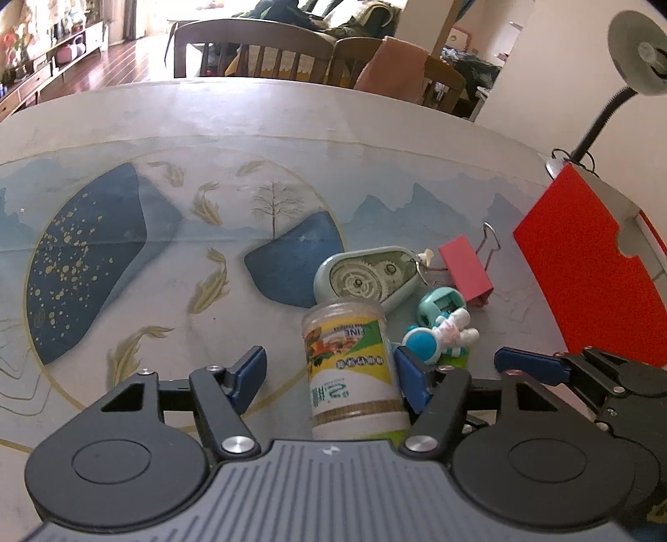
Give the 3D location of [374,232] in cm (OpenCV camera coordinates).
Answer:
(3.5, -3.5, 24.2)

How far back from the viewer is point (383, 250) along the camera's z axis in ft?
0.688

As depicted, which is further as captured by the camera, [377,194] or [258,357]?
[377,194]

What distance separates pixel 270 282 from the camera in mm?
193

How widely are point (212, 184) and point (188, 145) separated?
0.070 metres

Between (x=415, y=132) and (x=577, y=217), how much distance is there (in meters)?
0.247

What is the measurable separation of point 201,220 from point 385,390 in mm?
168

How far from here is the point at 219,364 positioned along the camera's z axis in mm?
155

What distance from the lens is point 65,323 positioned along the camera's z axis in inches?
5.42

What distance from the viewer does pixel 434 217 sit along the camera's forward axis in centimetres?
27.4

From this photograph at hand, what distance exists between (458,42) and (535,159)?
4.922 meters

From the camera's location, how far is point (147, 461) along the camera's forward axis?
0.049 meters

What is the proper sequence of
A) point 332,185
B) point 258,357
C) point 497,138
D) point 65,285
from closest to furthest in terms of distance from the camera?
1. point 258,357
2. point 65,285
3. point 332,185
4. point 497,138

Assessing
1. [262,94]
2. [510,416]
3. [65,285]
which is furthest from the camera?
[262,94]

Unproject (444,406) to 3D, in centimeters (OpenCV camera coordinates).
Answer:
(3.1, 3.5, 7.6)

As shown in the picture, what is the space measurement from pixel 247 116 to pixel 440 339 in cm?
29.8

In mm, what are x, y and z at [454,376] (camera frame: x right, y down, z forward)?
(42, 33, 96)

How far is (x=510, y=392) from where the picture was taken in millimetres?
76

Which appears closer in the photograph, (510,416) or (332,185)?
(510,416)

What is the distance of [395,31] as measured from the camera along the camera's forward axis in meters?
1.422

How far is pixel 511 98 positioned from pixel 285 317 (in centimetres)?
109.5

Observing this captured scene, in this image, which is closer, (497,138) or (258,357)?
(258,357)

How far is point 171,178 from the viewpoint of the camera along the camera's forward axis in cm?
22.7
